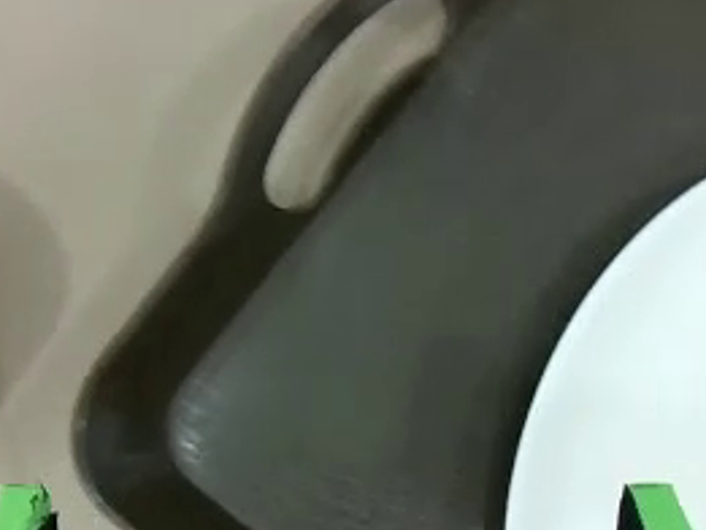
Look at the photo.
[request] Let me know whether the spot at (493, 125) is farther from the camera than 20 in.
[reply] Nope.
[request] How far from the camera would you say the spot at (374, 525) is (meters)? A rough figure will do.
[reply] ~0.30 m.
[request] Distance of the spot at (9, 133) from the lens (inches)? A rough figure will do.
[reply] ~12 in.
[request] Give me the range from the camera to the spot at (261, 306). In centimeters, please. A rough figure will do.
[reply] ~31 cm.
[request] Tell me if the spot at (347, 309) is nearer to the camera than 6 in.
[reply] Nope.
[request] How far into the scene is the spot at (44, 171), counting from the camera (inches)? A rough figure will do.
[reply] ~12 in.
